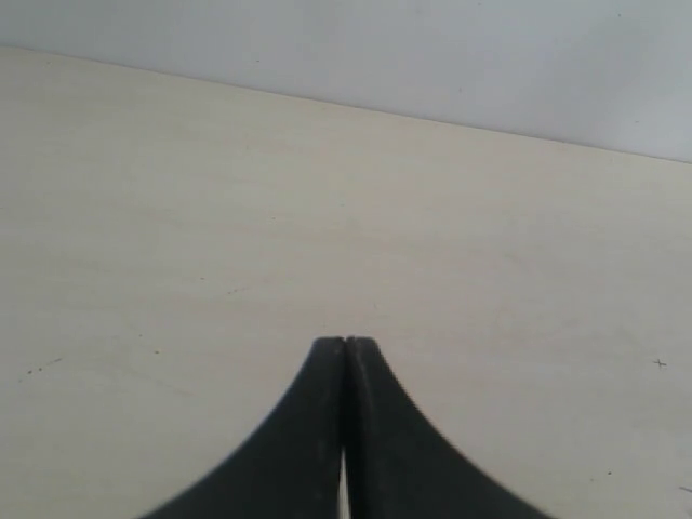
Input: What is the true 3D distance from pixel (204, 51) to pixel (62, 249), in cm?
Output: About 33.8 cm.
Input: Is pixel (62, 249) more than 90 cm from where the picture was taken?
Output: No.
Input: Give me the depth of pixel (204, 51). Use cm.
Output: I'd say 62.5 cm.
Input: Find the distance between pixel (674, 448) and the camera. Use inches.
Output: Approximately 13.2 in.
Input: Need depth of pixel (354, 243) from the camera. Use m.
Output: That's 0.442 m.
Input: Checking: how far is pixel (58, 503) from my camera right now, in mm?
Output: Approximately 244 mm.
